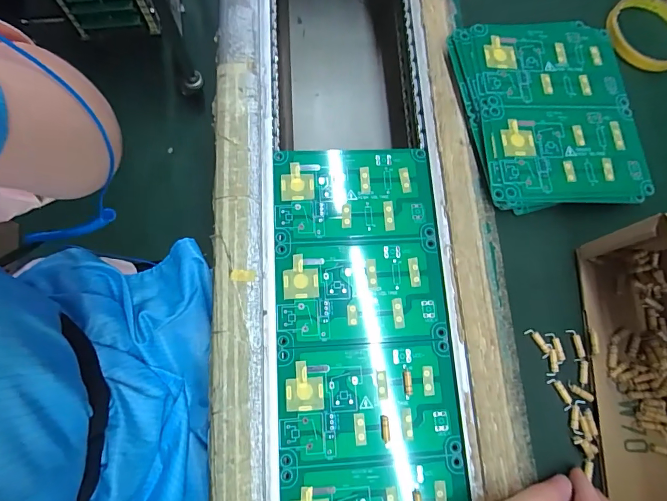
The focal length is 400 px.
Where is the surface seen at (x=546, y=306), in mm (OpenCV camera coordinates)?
(173, 45, 326)

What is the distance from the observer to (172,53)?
103.9 centimetres

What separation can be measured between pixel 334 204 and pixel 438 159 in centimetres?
10.2

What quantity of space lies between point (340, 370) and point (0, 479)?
8.09 inches

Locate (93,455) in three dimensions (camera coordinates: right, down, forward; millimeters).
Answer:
(-210, 180, 356)

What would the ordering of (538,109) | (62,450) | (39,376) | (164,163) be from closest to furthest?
(39,376), (62,450), (538,109), (164,163)

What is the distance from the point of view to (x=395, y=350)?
1.046ft

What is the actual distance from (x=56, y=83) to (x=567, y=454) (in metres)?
0.39

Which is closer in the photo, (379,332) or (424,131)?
(379,332)

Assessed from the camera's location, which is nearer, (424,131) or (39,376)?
(39,376)

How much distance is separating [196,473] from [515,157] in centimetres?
42.9

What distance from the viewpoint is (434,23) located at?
1.282 feet

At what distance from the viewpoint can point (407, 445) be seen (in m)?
0.30

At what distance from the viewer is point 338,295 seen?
32.9 cm

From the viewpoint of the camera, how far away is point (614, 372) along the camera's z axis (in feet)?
1.01

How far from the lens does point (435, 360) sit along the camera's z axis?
1.048ft

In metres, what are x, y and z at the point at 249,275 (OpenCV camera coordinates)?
(-0.066, 0.019, 0.316)

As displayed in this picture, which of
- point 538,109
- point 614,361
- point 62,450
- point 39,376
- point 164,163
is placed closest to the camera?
point 39,376

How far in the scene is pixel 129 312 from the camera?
43.1cm

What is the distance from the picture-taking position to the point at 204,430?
42.0cm

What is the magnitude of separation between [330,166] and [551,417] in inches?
10.49

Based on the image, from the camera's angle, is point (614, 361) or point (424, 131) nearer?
point (614, 361)

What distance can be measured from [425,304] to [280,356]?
123 mm
